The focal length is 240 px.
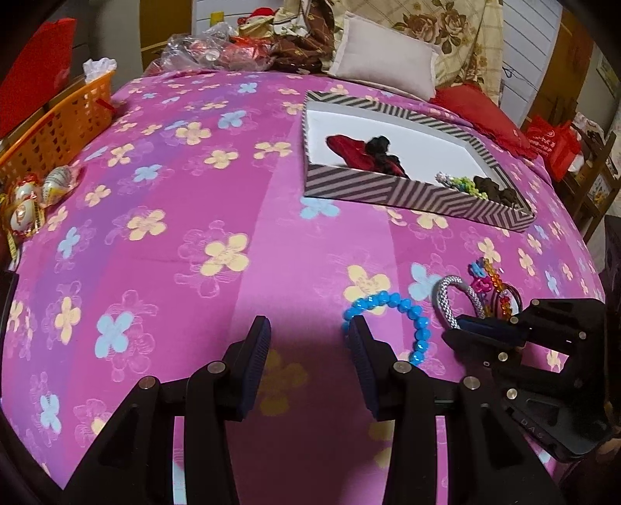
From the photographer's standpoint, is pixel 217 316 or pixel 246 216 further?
pixel 246 216

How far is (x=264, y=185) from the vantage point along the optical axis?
0.217 metres

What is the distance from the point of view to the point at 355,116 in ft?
1.108

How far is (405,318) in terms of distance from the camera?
159 millimetres

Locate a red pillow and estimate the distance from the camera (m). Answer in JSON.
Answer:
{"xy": [481, 113], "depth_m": 0.507}

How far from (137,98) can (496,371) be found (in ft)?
2.426

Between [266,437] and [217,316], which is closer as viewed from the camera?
[266,437]

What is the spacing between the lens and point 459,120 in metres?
0.472

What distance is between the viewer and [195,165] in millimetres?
227

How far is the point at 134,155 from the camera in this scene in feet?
0.738

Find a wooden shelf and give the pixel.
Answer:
[599, 175]

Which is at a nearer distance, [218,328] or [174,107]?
[218,328]

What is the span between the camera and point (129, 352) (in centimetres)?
11.7

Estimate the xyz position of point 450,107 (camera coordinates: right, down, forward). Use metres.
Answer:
(0.459, -0.501, 0.562)

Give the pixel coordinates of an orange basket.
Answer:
[58, 124]

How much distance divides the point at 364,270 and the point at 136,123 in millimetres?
458

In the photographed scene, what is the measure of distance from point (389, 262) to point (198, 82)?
0.626m

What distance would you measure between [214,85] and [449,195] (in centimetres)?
53.6

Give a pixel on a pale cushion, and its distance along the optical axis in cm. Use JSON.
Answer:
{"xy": [384, 74], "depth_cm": 61.4}

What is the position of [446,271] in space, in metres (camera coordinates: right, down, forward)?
(0.120, 0.010, 0.188)

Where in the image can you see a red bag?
(35, 70)

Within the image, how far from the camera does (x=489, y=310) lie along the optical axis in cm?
16.9

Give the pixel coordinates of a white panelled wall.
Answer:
(523, 51)
